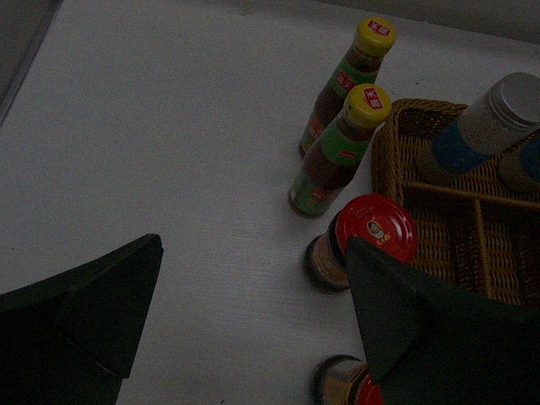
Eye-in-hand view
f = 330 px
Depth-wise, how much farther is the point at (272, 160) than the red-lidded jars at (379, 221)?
Roughly 163 millimetres farther from the camera.
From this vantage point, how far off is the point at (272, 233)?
Depth: 390 millimetres.
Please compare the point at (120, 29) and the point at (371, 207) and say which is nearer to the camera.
The point at (371, 207) is in front.
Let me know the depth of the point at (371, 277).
Maybe 113 millimetres.
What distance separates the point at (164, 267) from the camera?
360 millimetres, roughly.
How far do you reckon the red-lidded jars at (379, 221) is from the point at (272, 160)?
Around 195 millimetres.
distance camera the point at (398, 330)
Its depth is about 90 millimetres.
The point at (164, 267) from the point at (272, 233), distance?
Estimated: 128 millimetres.
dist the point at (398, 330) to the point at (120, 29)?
548 millimetres
